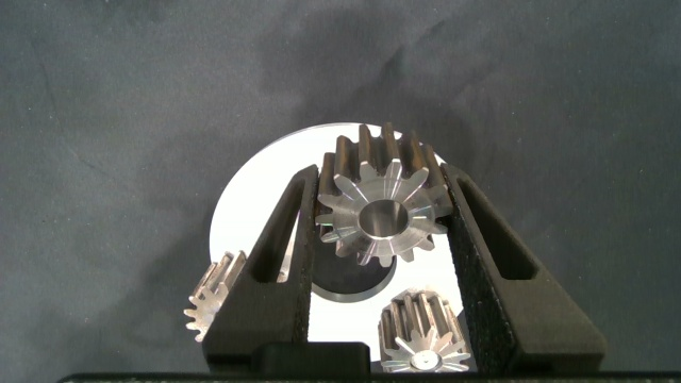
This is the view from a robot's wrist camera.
Input: Measure the straight-line distance from the larger gear located at (379, 217) to the point at (590, 325). Tell me briefly.
Output: approx 5.8 centimetres
Input: Can you estimate how far the point at (384, 209) is from the point at (495, 168)? Tell me briefly.
Output: Just about 8.1 centimetres.
Input: The larger gear located at (379, 217) — depth? Tell me briefly.
Output: The depth is 10.6 centimetres.
Input: Taking 4 centimetres as the threshold, is the point at (590, 325) beyond it from the camera? Reply YES or NO.
Output: YES
Input: Please compute the straight-line distance between the point at (449, 349) and the point at (109, 56). Tell me briefly.
Output: The distance is about 19.8 centimetres.
Input: From the camera, how far is the point at (495, 168)? Tell me briefly.
Output: I'd say 16.1 centimetres.
